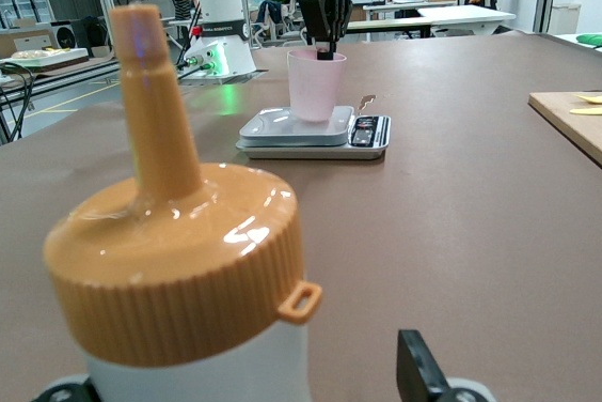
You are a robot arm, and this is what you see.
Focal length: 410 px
For someone facing the camera, would it be right to tell them the cup is on their left compared to the orange cap at (175, 264)? -> yes
Rotate this picture by 180°. Which side is the cup on relative to the orange cap at (175, 264), left or right? -> left
Would a camera move just long enough to touch the cup be too short to touch the orange cap at (175, 264)? -> no
If the photo is cropped starting at the lower edge, would the orange cap at (175, 264) be removed before the cup? -> yes
